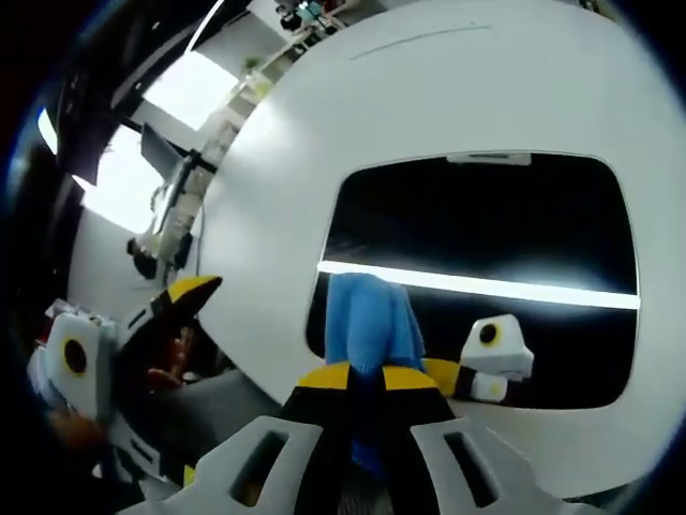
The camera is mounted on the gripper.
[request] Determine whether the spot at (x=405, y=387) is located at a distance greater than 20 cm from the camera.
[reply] no
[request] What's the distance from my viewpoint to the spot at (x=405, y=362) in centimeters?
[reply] 10.6 cm
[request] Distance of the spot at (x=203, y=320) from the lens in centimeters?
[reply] 30.7 cm
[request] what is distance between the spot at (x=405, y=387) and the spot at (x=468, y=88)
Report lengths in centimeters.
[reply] 26.2 cm
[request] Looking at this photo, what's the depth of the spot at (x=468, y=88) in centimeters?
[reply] 15.9 cm
